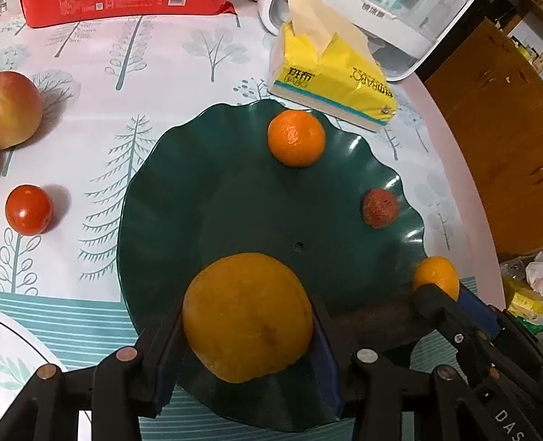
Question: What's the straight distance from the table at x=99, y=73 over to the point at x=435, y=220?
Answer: About 15 in

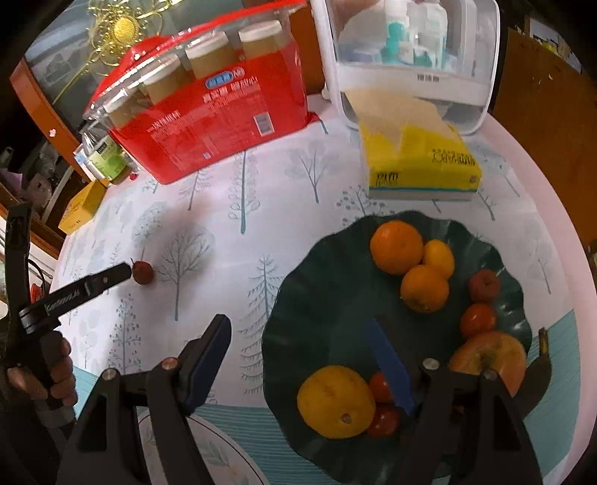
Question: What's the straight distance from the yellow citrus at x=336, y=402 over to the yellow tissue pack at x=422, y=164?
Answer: About 9 in

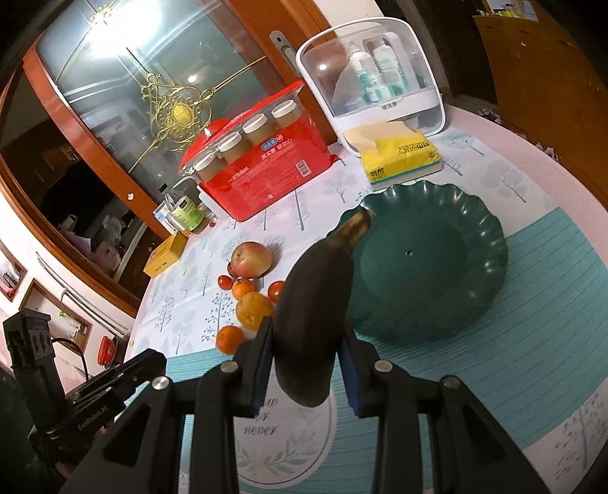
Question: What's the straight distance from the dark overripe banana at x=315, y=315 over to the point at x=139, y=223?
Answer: About 80 in

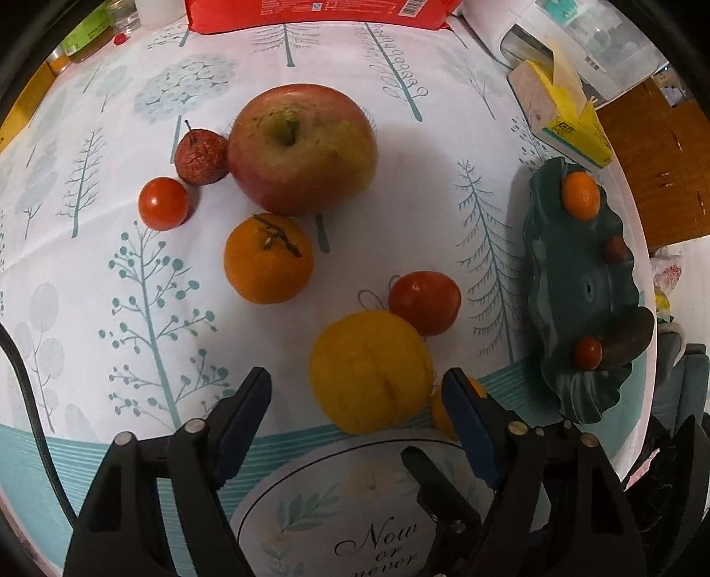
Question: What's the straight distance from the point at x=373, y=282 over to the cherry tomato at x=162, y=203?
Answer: About 5 in

